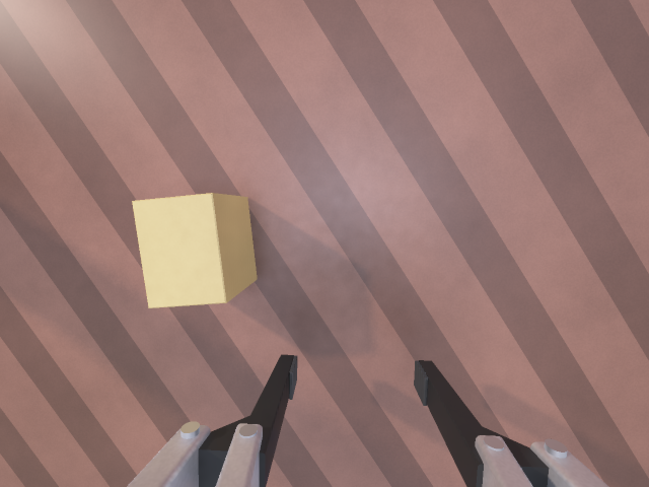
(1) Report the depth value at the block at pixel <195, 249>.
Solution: 0.113 meters
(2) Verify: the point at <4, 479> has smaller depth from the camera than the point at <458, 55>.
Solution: No
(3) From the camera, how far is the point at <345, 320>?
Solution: 0.153 meters
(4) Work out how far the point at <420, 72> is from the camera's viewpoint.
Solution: 0.138 meters
